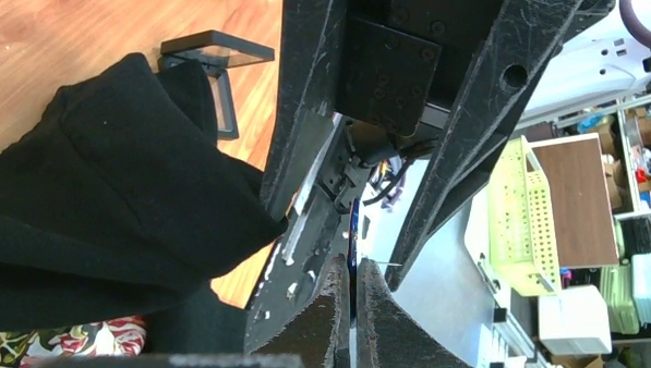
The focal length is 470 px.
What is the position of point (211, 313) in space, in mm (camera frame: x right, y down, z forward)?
(-81, 93, 340)

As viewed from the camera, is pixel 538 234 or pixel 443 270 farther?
pixel 538 234

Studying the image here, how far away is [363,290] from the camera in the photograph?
10.8 cm

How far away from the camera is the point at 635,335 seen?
3516 millimetres

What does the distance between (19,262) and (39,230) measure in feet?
0.053

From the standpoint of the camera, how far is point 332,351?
74mm

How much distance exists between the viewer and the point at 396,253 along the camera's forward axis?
0.156 metres

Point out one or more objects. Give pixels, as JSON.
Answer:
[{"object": "brooch", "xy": [354, 256]}]

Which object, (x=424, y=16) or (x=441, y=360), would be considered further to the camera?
(x=424, y=16)

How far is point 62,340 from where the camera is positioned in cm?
25.4

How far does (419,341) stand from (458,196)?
0.122 metres

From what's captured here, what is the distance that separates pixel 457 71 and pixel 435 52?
1.2 centimetres

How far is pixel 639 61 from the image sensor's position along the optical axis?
412mm

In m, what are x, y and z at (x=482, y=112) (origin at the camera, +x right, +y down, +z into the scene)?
(0.050, -0.023, 0.149)

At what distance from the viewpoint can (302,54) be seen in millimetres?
160

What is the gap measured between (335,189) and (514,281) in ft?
1.742

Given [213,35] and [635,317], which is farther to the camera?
[635,317]

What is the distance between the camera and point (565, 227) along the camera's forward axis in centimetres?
335.8
